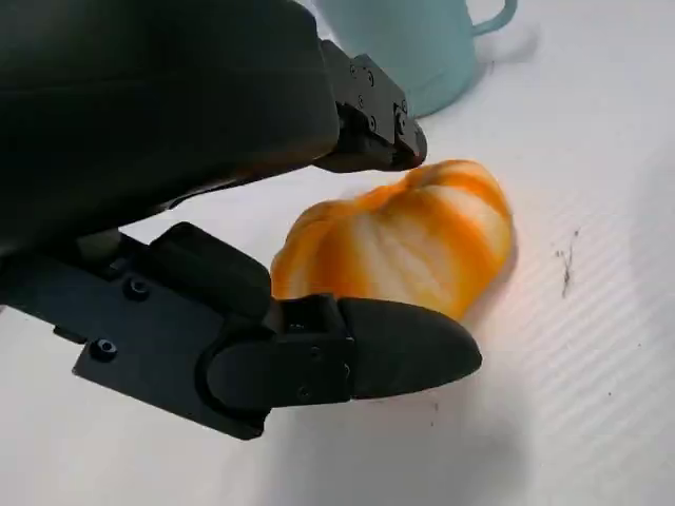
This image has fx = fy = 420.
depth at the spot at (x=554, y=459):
12.1 centimetres
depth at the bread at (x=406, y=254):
14.5 centimetres
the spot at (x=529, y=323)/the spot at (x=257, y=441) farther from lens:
the spot at (x=257, y=441)
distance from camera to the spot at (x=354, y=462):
15.0 centimetres
